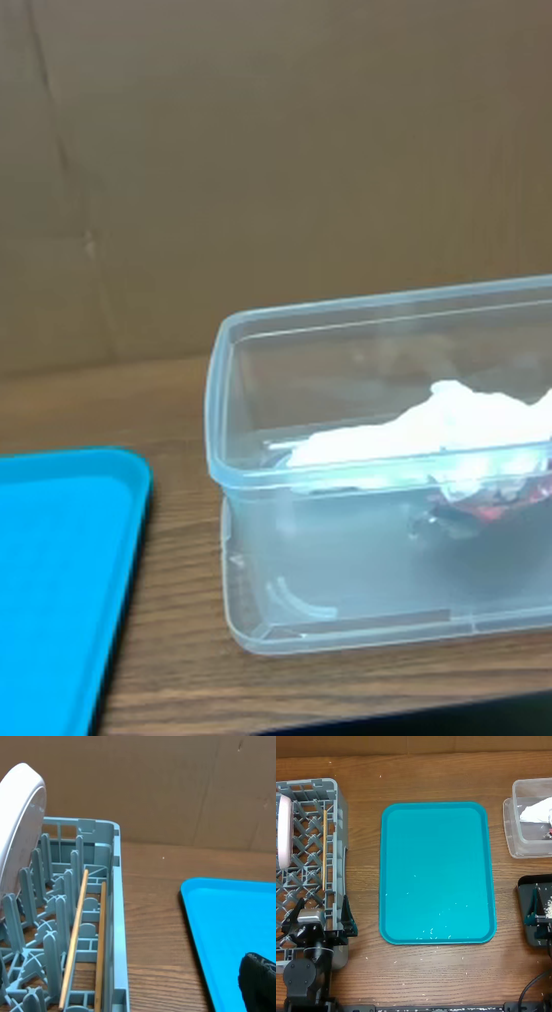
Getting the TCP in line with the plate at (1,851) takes 95 mm left and 2 mm up.
